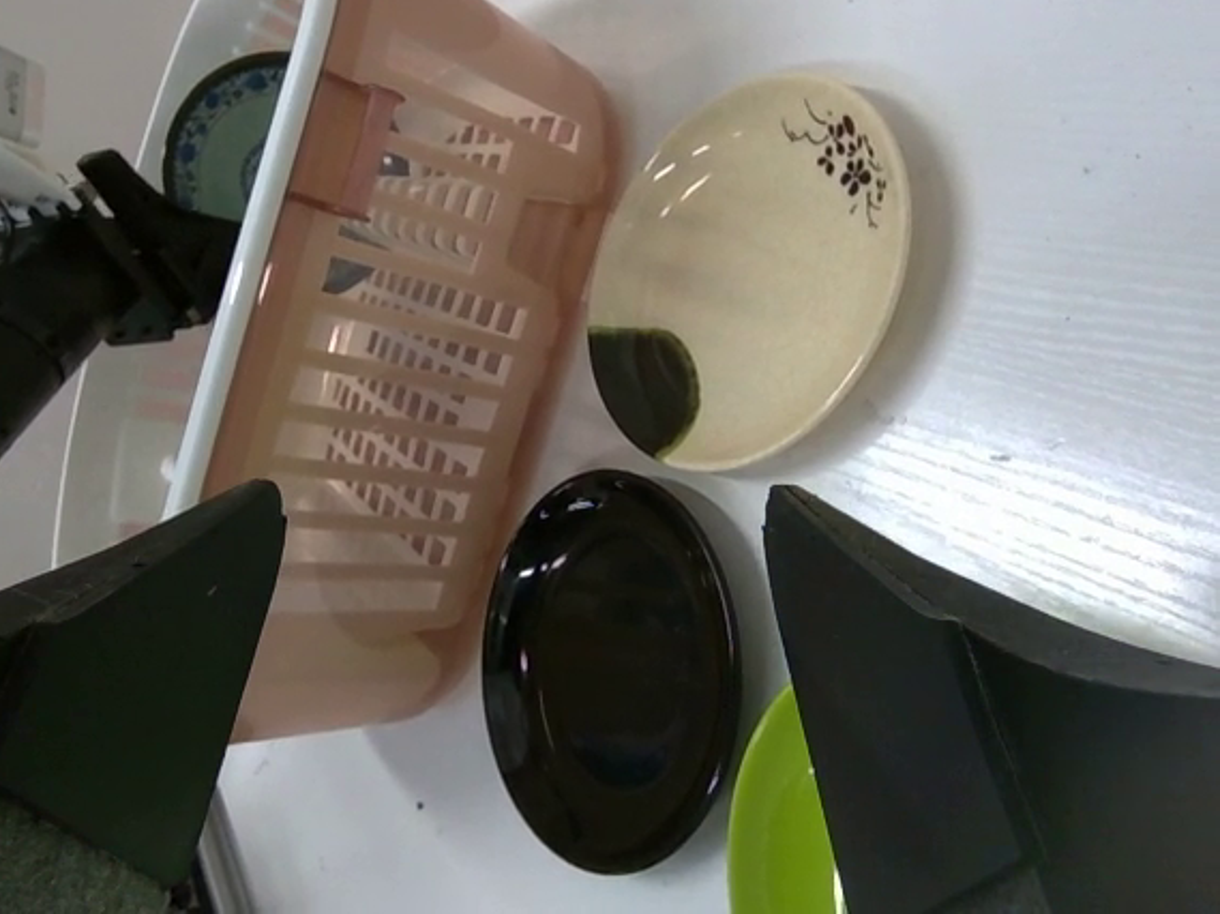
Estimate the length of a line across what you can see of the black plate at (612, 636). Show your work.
Actual size ≈ 14.7 cm
Edge pixels: (611, 470), (611, 872)
Apparent size = 872 - 470 = 402 px
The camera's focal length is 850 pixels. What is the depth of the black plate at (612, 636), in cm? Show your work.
Distance = focal length · actual size / apparent size = 850 · 14.7 / 402 = 31.1 cm
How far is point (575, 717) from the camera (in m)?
0.341
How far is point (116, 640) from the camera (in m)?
0.094
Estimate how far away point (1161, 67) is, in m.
0.223
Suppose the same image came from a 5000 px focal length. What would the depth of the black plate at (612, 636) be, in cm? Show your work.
Distance = focal length · actual size / apparent size = 5000 · 14.7 / 402 = 182.8 cm
